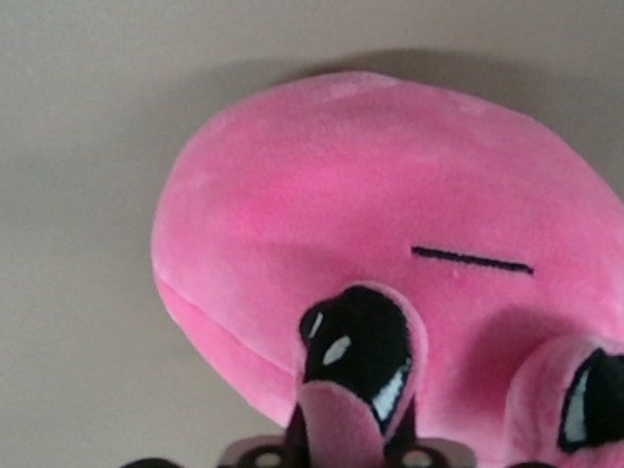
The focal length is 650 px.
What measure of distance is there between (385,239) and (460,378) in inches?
1.68

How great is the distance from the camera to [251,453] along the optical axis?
12.5 cm

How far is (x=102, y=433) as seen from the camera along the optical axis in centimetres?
40.3

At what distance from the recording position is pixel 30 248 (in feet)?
1.114

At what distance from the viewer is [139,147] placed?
0.308 meters

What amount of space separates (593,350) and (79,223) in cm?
25.5

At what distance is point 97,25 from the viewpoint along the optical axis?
28.1cm

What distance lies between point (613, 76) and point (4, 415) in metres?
0.375

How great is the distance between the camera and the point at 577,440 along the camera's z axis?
145mm

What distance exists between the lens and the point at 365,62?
0.922ft

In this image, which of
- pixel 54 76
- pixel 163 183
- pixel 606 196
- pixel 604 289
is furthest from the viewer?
pixel 163 183

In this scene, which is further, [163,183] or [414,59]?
[163,183]

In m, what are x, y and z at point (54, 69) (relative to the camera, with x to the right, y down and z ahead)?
(-0.110, -0.072, 0.292)

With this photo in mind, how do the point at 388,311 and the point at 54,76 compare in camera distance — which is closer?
the point at 388,311

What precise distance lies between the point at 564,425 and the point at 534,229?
5.7 cm

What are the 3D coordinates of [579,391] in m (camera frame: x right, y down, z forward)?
(0.063, 0.037, 0.148)

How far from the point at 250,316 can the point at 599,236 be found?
10.5cm

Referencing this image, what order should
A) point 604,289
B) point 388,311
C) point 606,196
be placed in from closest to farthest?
point 388,311 → point 604,289 → point 606,196

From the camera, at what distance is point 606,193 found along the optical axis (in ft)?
0.671

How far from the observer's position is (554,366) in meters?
0.155

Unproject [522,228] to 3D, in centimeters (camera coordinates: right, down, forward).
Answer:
(6.1, -0.2, 18.1)

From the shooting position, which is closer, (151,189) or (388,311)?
(388,311)

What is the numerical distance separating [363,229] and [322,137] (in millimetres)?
35
